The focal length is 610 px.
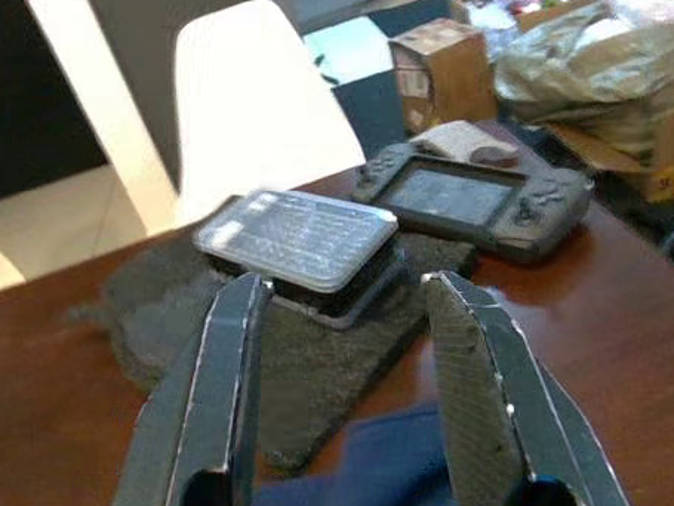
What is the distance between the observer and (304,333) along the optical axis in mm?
423

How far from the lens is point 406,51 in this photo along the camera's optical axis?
1723 mm

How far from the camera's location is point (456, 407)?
0.093 m

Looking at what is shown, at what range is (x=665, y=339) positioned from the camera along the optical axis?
0.366 m

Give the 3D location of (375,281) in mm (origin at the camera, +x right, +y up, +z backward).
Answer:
(27, -20, -436)

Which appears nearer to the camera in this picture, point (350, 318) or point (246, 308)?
point (246, 308)

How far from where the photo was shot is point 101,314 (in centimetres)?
52.4

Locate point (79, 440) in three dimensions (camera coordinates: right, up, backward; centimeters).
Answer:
(-18.4, -13.3, -43.6)

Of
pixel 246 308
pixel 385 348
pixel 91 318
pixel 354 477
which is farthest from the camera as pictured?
pixel 91 318

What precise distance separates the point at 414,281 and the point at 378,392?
0.089m

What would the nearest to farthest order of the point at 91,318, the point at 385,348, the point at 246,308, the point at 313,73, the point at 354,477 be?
the point at 246,308 < the point at 354,477 < the point at 385,348 < the point at 91,318 < the point at 313,73

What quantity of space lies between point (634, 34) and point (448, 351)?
1489 mm

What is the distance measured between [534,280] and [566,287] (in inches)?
0.89

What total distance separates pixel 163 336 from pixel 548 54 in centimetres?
131.8

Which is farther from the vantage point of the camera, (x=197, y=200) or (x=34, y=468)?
(x=197, y=200)

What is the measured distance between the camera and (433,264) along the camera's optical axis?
0.451m

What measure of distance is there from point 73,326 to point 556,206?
16.59 inches

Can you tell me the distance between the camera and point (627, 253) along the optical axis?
0.431 m

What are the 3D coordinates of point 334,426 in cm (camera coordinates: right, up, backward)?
(-0.2, -10.4, -37.2)

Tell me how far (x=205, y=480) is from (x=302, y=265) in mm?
354

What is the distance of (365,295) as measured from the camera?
0.429m

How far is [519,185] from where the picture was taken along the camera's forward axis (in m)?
0.479

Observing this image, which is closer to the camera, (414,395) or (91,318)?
(414,395)
